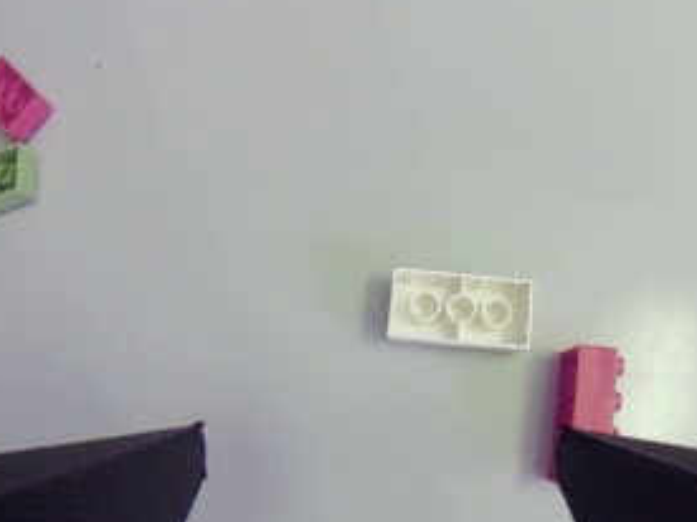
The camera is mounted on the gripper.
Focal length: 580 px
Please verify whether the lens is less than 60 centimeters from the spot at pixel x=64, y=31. yes
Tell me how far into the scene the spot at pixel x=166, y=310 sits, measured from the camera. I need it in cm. 28.9 centimeters
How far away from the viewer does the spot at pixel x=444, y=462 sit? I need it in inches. 10.0 inches
